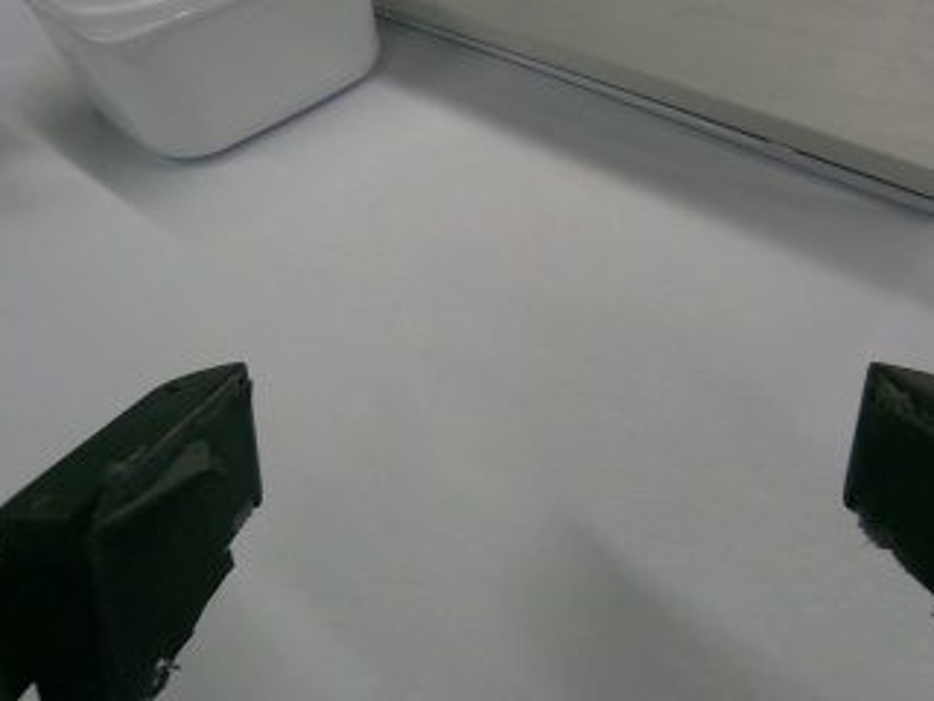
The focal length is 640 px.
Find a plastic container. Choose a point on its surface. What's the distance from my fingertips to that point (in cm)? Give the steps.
Where the fingertips would meet: at (545, 387), depth ≈ 11.2 cm
Plastic container: at (197, 68), depth ≈ 23.1 cm
Ahead = object depth − fingertip depth = 23.1 − 11.2 = 11.9 cm
Right of the fingertips ≈ -11.8 cm
Down from the fingertips ≈ -10.9 cm
Total distance = √(ahead² + right² + down²) = √(11.9² + (-11.8)² + (-10.9)²) = 20.0 cm
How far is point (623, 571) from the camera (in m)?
0.14
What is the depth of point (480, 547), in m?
0.15
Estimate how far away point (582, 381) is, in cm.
17.8
